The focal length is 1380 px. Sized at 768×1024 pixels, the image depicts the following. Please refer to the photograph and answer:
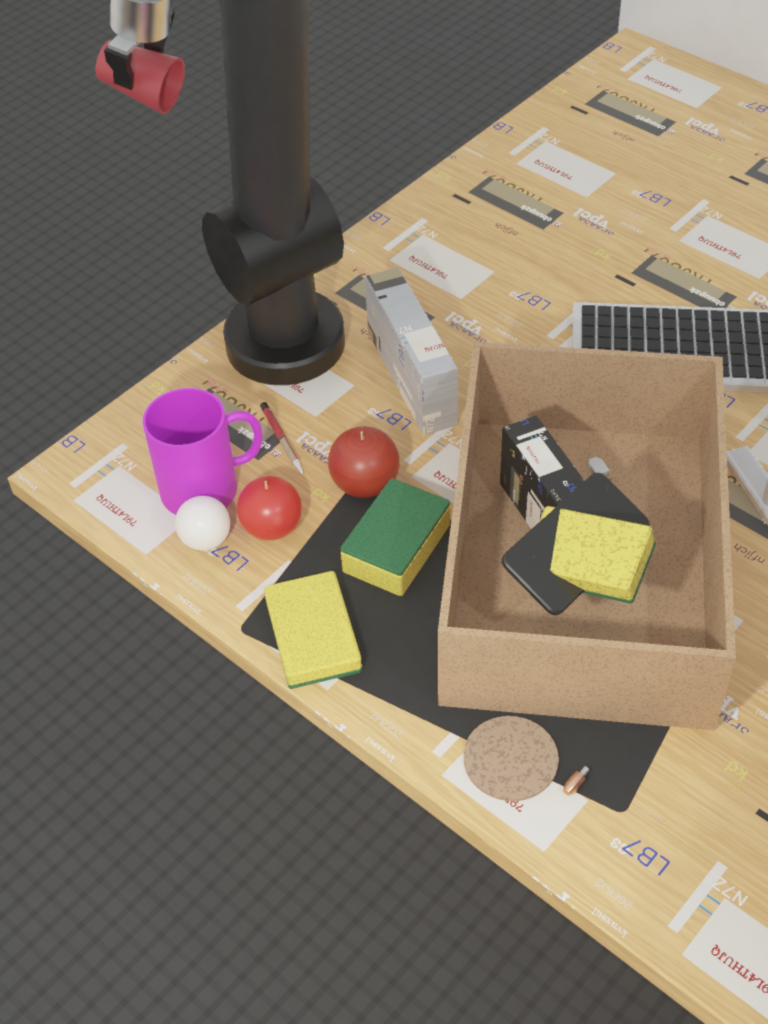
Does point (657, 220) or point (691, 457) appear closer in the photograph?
point (691, 457)

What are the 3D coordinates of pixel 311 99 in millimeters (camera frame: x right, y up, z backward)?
(-191, 1084, -3617)

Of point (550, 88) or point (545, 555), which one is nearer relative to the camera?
point (545, 555)

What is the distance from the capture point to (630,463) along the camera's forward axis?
150.2cm

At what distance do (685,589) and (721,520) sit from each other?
117 millimetres

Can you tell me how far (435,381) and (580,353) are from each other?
6.22 inches

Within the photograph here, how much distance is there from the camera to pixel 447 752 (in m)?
1.281

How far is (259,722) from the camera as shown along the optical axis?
94.09 inches

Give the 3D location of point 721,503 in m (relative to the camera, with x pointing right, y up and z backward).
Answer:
(0.321, 0.008, -1.308)

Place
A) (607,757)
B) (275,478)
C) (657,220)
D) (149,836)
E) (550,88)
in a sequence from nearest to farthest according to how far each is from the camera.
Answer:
(607,757), (275,478), (657,220), (550,88), (149,836)

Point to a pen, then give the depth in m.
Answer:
(281, 435), 1.539 m

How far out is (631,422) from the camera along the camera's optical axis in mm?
1517

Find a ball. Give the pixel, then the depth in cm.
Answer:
(202, 523), 140.7 cm

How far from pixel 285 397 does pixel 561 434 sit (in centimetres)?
32.0

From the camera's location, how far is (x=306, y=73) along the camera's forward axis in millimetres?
1327

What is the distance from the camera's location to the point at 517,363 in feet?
4.827

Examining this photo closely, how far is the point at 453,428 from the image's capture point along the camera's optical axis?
1.550 meters

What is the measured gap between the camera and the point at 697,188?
1.817 meters

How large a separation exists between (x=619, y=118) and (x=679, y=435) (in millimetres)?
615
